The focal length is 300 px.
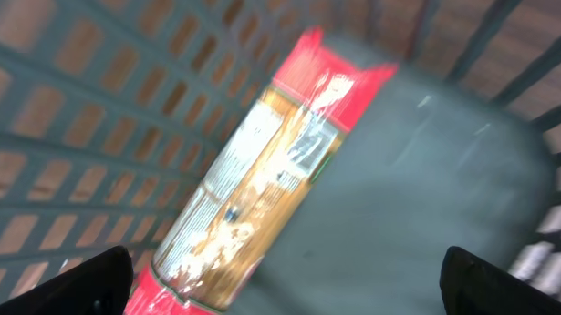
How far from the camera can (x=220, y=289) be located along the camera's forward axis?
0.243 meters

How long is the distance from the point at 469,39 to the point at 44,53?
0.746ft

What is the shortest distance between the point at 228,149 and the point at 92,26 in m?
0.126

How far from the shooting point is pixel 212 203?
239 mm

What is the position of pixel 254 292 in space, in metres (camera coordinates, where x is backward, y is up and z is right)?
(-0.254, -0.117, -0.023)

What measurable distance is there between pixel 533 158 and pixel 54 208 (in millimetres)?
317

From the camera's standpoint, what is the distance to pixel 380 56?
24.7 centimetres

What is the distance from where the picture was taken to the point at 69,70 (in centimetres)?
14.1

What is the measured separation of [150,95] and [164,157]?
2.14 inches

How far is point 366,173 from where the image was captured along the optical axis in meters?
0.247

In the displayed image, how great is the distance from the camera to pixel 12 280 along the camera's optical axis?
0.177 metres

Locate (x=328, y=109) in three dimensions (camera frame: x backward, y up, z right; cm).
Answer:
(-23.1, 3.7, 3.8)

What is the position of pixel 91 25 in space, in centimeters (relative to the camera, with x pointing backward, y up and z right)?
(-13.8, 6.2, -8.8)

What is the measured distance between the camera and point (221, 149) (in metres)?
0.266

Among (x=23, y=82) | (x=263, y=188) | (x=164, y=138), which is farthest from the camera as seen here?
(x=263, y=188)

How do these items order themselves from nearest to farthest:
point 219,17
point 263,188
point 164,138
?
1. point 219,17
2. point 164,138
3. point 263,188

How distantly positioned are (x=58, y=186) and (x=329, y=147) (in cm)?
18.0

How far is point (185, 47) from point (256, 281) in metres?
0.194

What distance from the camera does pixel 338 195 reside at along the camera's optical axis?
0.251 meters

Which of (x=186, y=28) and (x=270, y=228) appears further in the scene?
(x=270, y=228)

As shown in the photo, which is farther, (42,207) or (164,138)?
(164,138)

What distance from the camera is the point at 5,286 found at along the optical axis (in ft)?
0.576

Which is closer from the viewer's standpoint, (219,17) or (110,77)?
(110,77)
